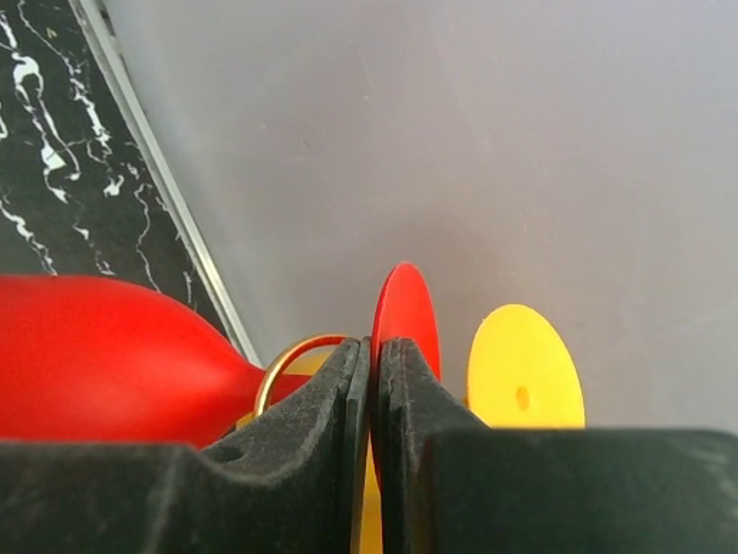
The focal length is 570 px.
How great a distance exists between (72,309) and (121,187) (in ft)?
1.13

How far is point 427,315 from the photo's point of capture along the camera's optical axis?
19.0 cm

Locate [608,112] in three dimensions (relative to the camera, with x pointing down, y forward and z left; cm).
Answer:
(-8.4, 28.3, -12.3)

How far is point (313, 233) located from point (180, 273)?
0.13m

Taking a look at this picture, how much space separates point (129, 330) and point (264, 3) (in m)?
0.33

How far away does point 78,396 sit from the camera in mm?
159

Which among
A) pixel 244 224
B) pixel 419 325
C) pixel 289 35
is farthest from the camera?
pixel 244 224

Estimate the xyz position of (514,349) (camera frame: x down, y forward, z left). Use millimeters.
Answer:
(28, 211, -55)

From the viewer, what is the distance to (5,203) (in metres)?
0.42

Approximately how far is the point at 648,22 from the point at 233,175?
0.35 m

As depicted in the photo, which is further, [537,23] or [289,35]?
[289,35]

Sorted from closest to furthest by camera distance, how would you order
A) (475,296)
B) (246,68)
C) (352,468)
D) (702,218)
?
1. (352,468)
2. (702,218)
3. (475,296)
4. (246,68)

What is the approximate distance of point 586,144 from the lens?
295mm

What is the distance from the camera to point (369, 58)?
1.218 feet

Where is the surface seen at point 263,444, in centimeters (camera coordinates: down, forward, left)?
(2.3, 7.7, 1.4)

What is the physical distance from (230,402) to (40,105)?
394 mm

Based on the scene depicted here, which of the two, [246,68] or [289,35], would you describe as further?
[246,68]

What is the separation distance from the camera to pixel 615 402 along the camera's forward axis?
332 millimetres

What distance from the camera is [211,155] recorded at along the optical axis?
1.694ft

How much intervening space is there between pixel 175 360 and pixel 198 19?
1.290ft

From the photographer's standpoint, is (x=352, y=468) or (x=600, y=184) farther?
(x=600, y=184)

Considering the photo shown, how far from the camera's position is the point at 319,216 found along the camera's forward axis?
449mm

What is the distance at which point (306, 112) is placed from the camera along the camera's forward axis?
423 mm
